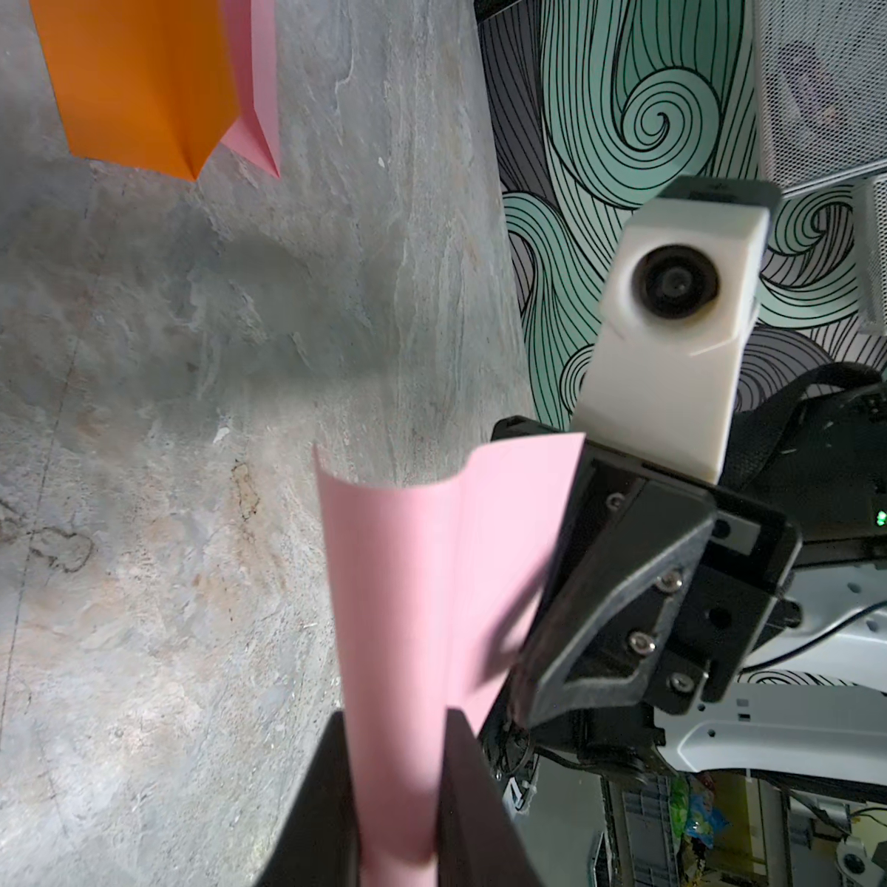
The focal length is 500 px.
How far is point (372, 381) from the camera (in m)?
0.369
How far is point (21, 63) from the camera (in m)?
0.190
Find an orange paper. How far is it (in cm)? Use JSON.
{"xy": [137, 57], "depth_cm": 22.7}
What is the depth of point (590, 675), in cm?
14.6
